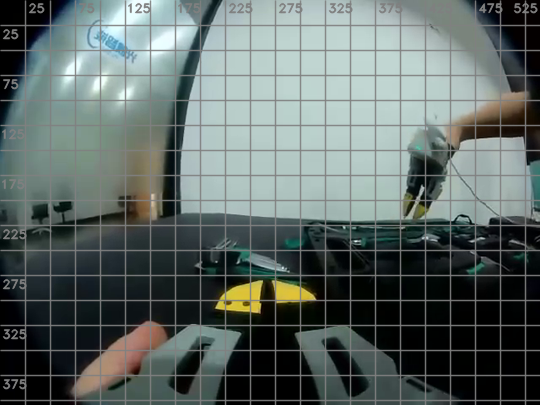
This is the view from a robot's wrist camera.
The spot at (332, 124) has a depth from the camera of 58.9 cm.
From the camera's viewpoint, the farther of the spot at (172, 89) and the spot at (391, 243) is the spot at (172, 89).
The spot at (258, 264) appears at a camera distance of 23.3 cm.
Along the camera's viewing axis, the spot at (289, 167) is 61.8 cm out.
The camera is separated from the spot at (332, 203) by 61.6 cm.
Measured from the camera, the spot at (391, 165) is 57.9 cm away.
